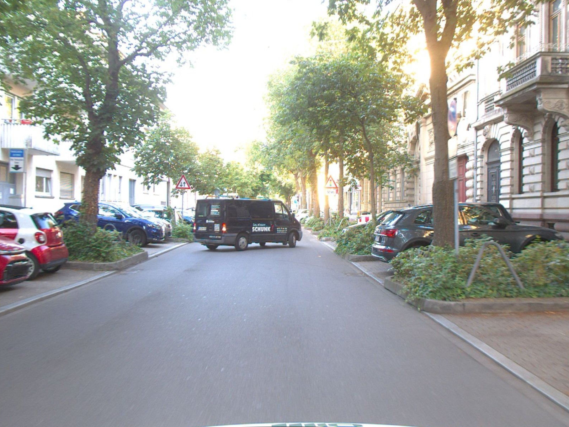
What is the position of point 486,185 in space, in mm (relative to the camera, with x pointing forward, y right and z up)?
(24764, 8712, 1133)

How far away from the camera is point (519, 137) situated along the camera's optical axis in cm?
2151

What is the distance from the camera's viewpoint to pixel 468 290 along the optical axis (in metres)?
9.19

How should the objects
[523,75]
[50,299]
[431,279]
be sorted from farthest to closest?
[523,75]
[50,299]
[431,279]

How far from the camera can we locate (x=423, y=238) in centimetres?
1340

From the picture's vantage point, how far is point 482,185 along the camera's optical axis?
2480 cm

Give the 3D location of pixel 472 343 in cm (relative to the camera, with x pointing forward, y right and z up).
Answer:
(698, 229, -151)

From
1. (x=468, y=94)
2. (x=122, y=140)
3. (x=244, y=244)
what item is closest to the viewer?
(x=122, y=140)

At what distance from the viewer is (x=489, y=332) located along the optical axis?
7.39m

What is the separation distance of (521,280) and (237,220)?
1342 cm

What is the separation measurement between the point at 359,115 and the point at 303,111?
1.87m

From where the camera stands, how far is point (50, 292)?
11025 millimetres

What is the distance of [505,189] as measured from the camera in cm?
2214

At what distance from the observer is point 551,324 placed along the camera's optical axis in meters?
7.80

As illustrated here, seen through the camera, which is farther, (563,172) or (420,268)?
(563,172)

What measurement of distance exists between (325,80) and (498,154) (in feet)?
30.3

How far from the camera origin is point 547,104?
17046 mm

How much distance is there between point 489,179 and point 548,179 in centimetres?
550

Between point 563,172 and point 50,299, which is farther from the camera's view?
point 563,172

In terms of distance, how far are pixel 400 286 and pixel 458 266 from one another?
162 cm

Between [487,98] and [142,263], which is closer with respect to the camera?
[142,263]

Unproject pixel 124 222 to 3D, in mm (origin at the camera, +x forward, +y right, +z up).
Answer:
(22664, -6301, -341)

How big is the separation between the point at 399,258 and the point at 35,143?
17.2 m
